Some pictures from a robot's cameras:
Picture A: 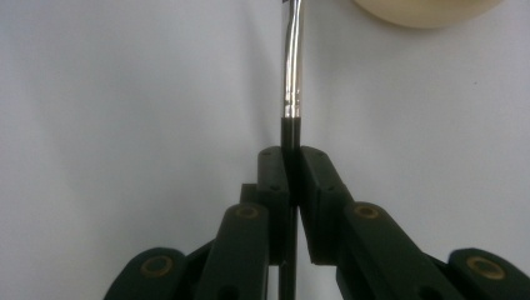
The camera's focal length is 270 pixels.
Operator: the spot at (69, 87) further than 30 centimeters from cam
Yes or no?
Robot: No
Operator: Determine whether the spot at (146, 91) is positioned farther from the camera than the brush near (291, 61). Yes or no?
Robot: Yes
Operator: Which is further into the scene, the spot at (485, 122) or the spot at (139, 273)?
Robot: The spot at (485, 122) sits farther back.
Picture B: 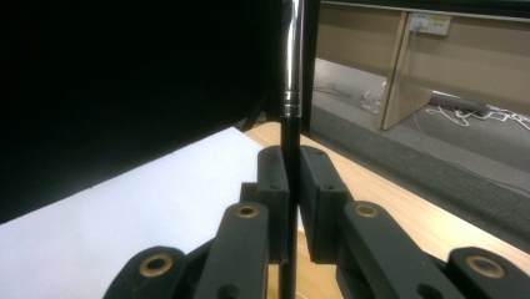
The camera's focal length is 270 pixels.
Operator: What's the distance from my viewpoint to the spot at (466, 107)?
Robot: It's 194.2 centimeters away.
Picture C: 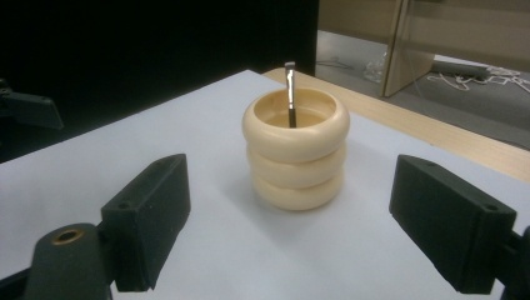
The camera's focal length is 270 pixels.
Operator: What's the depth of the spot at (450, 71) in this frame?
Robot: 202.2 centimeters.
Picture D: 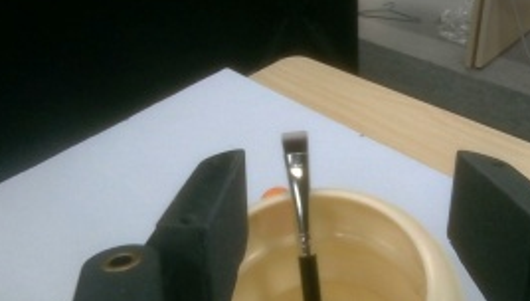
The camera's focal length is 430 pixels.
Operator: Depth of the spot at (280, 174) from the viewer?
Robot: The camera is 33.6 centimeters from the spot at (280, 174).
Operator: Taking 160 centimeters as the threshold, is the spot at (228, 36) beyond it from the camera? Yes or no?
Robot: No
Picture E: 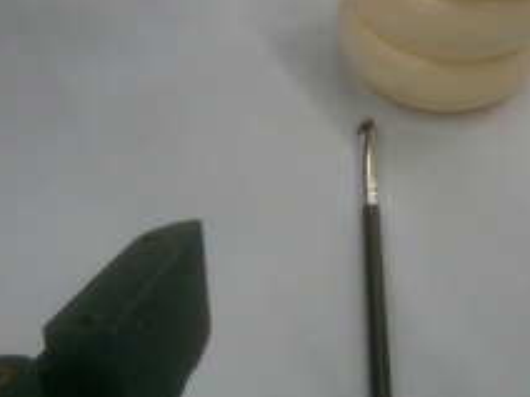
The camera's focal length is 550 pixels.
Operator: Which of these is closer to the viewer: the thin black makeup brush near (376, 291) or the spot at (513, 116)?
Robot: The thin black makeup brush near (376, 291), by the look of it.
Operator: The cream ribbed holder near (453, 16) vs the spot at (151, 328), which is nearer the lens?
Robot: Pretty sure it's the spot at (151, 328).
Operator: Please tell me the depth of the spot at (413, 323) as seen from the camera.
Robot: Roughly 20.1 centimeters.
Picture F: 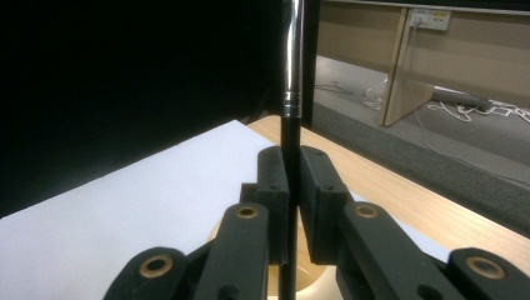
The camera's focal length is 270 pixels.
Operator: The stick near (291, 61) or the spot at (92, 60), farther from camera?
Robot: The spot at (92, 60) is further away.
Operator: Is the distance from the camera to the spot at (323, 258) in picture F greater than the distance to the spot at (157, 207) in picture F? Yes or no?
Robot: No
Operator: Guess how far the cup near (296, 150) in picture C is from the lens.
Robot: Looks like 23.0 centimeters.
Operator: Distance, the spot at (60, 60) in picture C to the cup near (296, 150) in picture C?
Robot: It comes to 69.7 centimeters.
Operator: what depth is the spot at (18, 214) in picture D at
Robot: Roughly 35.2 centimeters.
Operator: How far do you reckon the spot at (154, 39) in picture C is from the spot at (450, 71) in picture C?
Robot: I get 213.0 centimeters.
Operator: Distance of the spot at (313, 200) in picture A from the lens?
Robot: It's 7.4 centimeters away.
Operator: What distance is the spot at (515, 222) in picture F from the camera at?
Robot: Around 127.6 centimeters.
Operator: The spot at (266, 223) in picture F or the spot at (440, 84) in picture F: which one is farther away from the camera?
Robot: The spot at (440, 84) in picture F, it's more distant.
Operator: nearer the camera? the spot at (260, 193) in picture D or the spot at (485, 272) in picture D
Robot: Looks like the spot at (485, 272) in picture D.
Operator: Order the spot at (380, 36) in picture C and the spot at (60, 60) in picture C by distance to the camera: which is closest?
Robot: The spot at (60, 60) in picture C.
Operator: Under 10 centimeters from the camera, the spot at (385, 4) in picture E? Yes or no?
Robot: No
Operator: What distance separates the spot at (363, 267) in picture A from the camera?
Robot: It's about 5.5 centimeters away.
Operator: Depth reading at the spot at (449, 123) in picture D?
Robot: 38.4 centimeters, roughly.
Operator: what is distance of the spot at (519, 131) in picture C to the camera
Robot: The depth is 145.1 centimeters.
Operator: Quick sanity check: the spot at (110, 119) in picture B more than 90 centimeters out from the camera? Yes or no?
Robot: No
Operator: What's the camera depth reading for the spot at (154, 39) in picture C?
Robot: It's 79.0 centimeters away.
